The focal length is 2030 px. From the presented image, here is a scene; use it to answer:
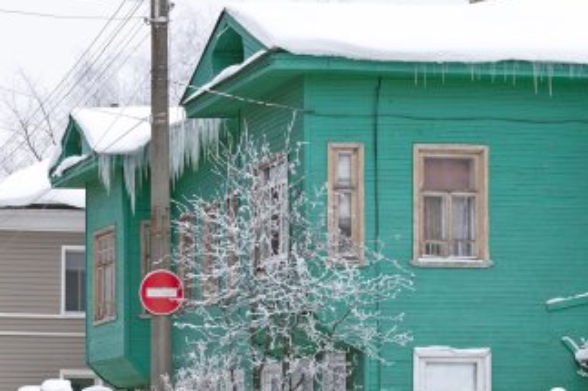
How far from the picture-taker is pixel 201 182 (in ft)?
115

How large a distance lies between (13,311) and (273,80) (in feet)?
62.7

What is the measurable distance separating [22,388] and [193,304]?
49.0 feet

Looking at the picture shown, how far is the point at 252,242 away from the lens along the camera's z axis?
94.5 feet

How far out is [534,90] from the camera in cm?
2952

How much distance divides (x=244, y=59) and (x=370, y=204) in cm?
377

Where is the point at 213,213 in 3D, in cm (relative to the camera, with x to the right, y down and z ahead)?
(-122, 28, 3083)

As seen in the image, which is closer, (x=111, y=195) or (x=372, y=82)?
(x=372, y=82)

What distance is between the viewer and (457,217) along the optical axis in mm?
29330

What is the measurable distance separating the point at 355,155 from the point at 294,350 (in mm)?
2912

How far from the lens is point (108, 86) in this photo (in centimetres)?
7294

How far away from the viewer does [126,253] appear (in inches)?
1471

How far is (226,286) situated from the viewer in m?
29.6

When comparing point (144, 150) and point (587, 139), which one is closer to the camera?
point (587, 139)

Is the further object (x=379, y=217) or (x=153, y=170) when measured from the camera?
(x=379, y=217)

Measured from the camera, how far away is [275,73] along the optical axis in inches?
1133

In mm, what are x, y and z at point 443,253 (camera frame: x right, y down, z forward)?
(2157, 841, 29251)

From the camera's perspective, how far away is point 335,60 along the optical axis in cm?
2849

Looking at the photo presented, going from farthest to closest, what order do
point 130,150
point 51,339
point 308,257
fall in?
1. point 51,339
2. point 130,150
3. point 308,257

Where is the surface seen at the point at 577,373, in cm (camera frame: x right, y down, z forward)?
(410, 257, 2912)

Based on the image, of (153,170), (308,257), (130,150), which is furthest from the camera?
(130,150)

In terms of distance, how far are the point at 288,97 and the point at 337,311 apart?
11.4ft

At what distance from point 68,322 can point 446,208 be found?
1959cm
